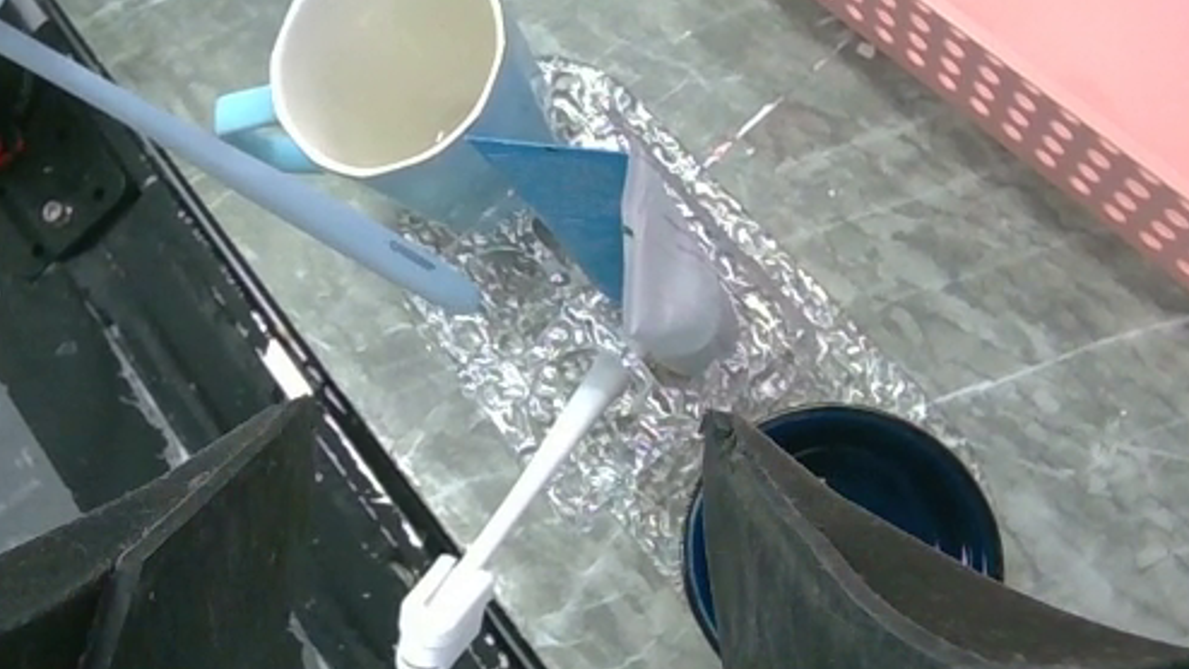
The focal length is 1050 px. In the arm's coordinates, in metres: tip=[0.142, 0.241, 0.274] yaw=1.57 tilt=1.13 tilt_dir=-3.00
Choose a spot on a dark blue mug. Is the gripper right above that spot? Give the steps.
Dark blue mug: pixel (865, 451)
Spot straight below the gripper: (722, 504)
Offset right in the image ≈ 0.052 m
Offset up in the image ≈ 0.013 m
Image right, in the arm's axes = (cos(yaw), sin(yaw)) = (cos(1.57), sin(1.57)) = (0.001, 1.000)
Image up, in the arm's axes = (-sin(yaw), cos(yaw)) = (-1.000, 0.001)
Move = offset right × image right + offset up × image up = 0.052 × (0.001, 1.000) + 0.013 × (-1.000, 0.001) = (-0.013, 0.052) m
Target = tip + move = (0.142, 0.241) + (-0.013, 0.052) = (0.129, 0.293) m
Length of the move = √((-0.013)² + 0.052²) = 0.054 m
Lined up (within 0.02 m)? 0.054 ≥ 0.02, so no
